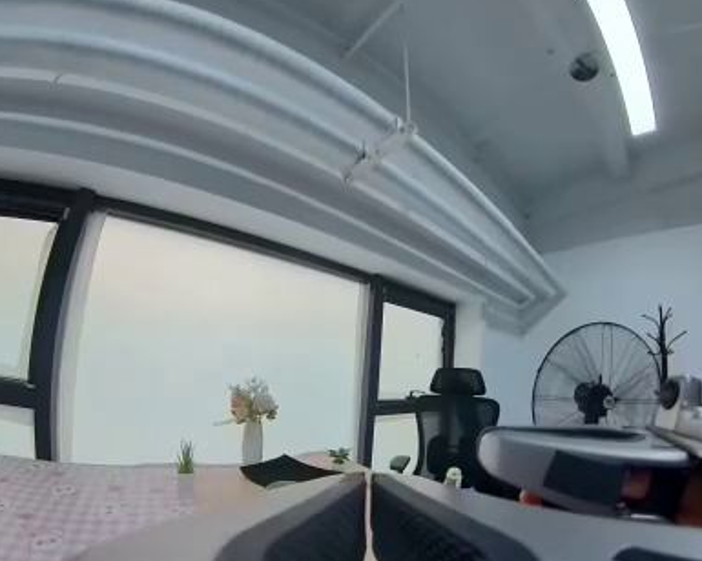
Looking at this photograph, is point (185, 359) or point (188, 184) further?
point (185, 359)

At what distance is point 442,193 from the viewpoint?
1.406 metres

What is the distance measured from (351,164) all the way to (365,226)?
40.5 centimetres

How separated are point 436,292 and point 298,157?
1.410 m

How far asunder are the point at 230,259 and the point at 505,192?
2.870 m

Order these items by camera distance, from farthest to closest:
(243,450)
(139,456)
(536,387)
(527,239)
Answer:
(527,239), (536,387), (139,456), (243,450)

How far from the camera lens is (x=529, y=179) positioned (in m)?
2.746

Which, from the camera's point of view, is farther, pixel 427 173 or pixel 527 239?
pixel 527 239

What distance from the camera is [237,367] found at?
4.318 ft

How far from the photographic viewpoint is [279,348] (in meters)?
1.467

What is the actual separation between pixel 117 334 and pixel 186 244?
541 millimetres

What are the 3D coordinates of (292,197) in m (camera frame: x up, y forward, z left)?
(0.402, 1.330, 0.278)

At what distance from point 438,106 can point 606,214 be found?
199.4 cm

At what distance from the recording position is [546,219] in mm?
2744

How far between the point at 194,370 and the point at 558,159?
11.551ft

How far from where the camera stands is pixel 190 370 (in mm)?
1182

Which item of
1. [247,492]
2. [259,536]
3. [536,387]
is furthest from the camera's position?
[536,387]

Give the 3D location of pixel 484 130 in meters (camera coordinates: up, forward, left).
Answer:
(1.439, 2.327, -1.188)

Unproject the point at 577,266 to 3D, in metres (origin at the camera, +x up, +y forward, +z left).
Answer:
(0.239, 2.352, -2.291)

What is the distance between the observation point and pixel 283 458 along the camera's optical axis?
90.8 cm

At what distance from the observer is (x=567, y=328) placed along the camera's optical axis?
225.6 centimetres

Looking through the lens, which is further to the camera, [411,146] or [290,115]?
[411,146]

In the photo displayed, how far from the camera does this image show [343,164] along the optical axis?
1.227m
